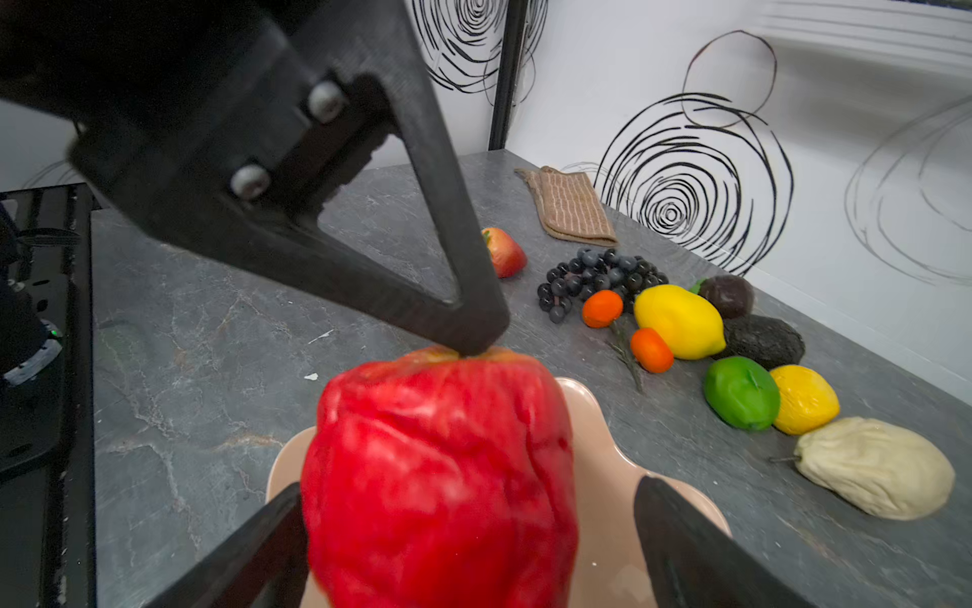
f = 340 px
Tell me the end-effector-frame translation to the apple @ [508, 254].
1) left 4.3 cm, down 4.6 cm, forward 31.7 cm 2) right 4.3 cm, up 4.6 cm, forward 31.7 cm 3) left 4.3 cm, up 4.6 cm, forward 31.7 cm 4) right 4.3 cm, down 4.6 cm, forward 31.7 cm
4)
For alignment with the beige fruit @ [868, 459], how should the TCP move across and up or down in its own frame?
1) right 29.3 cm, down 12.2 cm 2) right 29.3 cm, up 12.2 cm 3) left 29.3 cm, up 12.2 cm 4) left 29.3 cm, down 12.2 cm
1)
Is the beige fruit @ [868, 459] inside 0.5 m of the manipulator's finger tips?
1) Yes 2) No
1)
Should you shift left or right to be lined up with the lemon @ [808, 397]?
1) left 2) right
2)
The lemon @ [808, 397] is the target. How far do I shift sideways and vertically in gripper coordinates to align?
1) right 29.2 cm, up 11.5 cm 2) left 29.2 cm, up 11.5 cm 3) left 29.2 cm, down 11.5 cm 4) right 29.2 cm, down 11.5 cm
4)
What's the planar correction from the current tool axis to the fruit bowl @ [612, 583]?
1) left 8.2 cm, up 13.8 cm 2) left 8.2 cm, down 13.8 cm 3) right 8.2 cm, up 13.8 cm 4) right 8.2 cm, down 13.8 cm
4)
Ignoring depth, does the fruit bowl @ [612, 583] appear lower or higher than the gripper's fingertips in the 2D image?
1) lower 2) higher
1)
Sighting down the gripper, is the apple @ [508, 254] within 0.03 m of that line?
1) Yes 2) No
2)
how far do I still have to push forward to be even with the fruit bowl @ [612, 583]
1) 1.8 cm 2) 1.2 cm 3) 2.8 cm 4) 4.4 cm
4)
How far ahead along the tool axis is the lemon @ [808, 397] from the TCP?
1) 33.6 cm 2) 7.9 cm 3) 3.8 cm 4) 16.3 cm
4)
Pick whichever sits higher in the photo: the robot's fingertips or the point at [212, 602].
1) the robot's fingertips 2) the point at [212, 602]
1)
